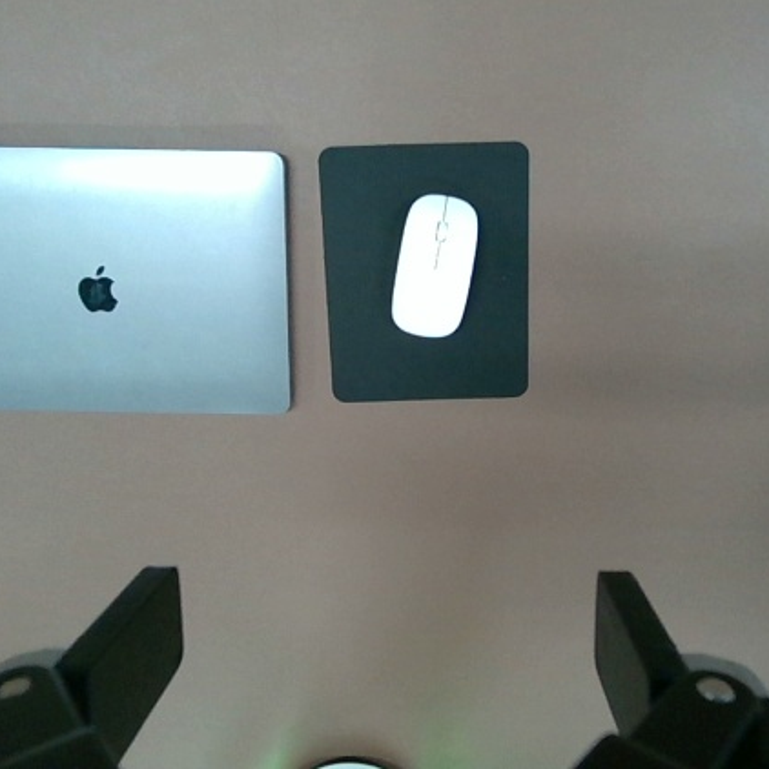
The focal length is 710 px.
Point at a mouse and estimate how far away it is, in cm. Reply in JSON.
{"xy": [440, 235], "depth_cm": 54.2}
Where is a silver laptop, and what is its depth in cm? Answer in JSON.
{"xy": [81, 277], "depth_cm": 55.9}
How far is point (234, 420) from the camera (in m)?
0.60
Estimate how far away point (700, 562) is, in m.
0.65
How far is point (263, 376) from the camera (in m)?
0.58
